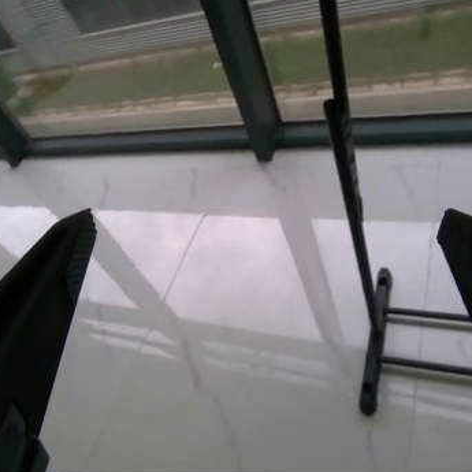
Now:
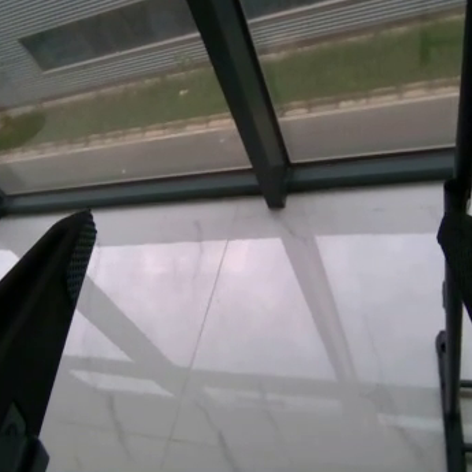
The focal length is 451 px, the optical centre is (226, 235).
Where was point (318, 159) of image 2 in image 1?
[308, 121]
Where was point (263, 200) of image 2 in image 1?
[253, 154]
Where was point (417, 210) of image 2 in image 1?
[389, 169]
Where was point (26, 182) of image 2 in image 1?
[50, 128]
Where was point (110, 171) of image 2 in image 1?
[122, 121]
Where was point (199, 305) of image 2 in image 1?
[183, 239]
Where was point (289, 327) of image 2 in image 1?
[256, 261]
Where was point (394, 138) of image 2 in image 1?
[377, 105]
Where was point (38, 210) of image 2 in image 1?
[58, 153]
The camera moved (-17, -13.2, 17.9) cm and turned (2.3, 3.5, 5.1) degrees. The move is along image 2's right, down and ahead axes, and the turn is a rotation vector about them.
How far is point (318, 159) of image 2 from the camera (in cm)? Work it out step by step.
Same point in image 1: (308, 121)
Lens distortion: small
Corrected for the turn = (308, 121) rotated by (-2.3, -3.5, -5.1) degrees = (270, 135)
Shift in x = 270 - 318 = -48 px
Pixels from centre = 270 - 226 = 44 px
Depth = (focal length * move right - pixels from centre * move ahead) / shift = (451 * (-17) - 44 * 17.9) / (-48) = (-7667 - 787.6) / (-48) = -8454.6 / (-48) = 176.1 cm
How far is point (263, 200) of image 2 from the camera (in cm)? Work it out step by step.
Same point in image 1: (253, 154)
Lens distortion: small
Corrected for the turn = (253, 154) rotated by (-2.3, -3.5, -5.1) degrees = (219, 172)
Shift in x = 219 - 263 = -44 px
Pixels from centre = 219 - 226 = -7 px
Depth = (focal length * move right - pixels from centre * move ahead) / shift = (451 * (-17) - (-7) * 17.9) / (-44) = (-7667 - (-125.3)) / (-44) = -7541.7 / (-44) = 171.4 cm
